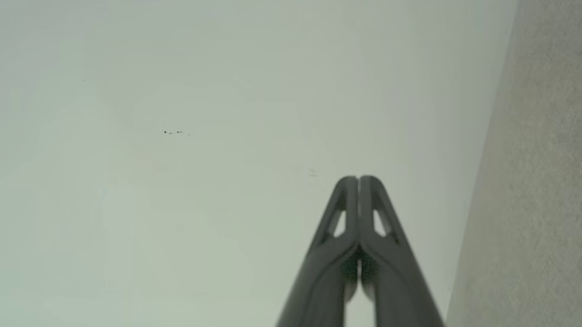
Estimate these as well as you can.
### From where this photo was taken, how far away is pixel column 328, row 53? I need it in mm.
587mm

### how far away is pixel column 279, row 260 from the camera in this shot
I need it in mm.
872mm

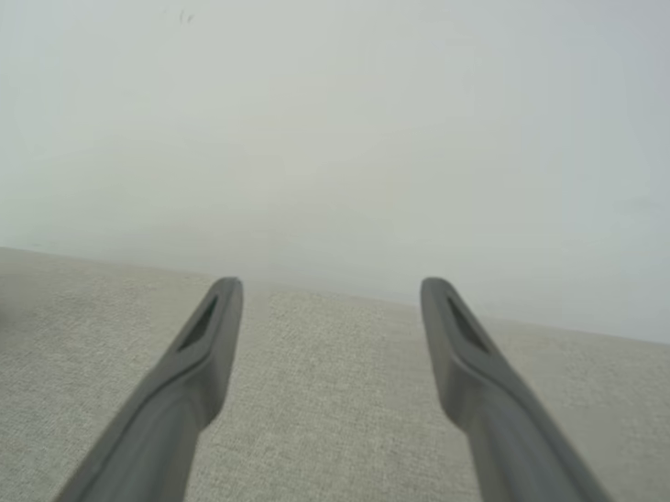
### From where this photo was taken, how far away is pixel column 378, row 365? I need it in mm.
309mm

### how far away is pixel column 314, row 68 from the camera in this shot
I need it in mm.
521mm

